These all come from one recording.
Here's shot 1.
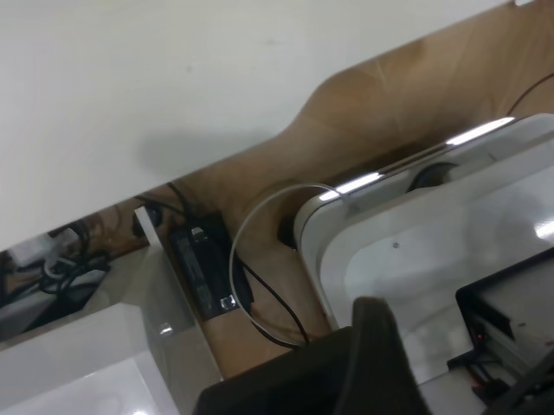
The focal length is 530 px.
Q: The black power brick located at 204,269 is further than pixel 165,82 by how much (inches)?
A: My estimate is 31.6 inches.
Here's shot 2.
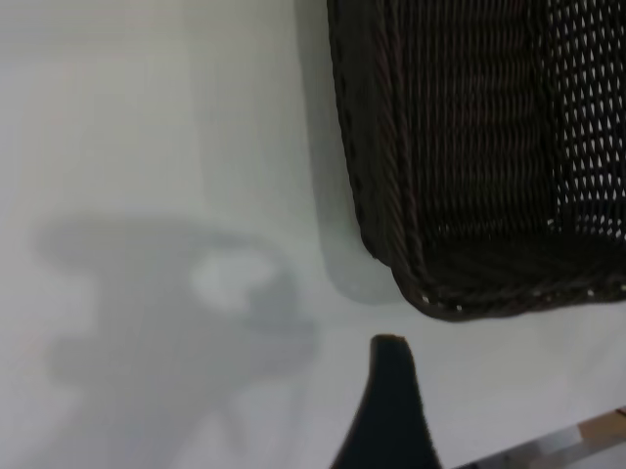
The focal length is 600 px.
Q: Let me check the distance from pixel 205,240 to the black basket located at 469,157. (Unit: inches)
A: Around 7.0 inches.
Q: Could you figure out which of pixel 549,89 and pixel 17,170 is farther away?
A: Pixel 549,89 is more distant.
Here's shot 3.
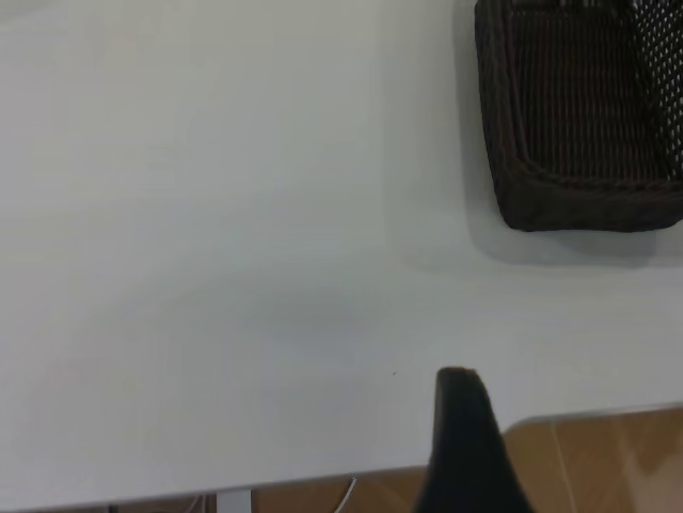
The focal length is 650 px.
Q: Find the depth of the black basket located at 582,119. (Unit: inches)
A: Around 21.9 inches.
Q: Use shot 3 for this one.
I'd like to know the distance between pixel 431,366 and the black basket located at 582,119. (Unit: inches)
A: Looks like 9.9 inches.
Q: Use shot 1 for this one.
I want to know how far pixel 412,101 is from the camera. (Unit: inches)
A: It's about 47.8 inches away.
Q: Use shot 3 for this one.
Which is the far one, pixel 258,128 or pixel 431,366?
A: I'd go with pixel 258,128.
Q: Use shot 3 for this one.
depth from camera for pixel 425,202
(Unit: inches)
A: It's roughly 21.5 inches from the lens.
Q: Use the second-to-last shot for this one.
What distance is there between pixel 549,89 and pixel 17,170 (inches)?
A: My estimate is 13.0 inches.
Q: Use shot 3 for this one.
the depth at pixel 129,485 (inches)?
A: Its depth is about 17.6 inches.
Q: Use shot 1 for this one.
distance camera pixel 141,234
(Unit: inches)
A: Looks like 45.8 inches.
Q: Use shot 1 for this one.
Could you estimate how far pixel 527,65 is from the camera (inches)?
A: 48.6 inches or so.
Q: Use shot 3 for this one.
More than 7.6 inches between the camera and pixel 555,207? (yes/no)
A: Yes.
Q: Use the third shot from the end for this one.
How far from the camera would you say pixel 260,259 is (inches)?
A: Estimated at 48.2 inches.
